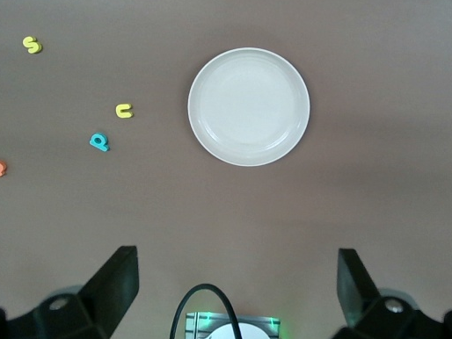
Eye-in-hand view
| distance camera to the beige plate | 0.575 meters |
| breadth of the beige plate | 0.199 meters |
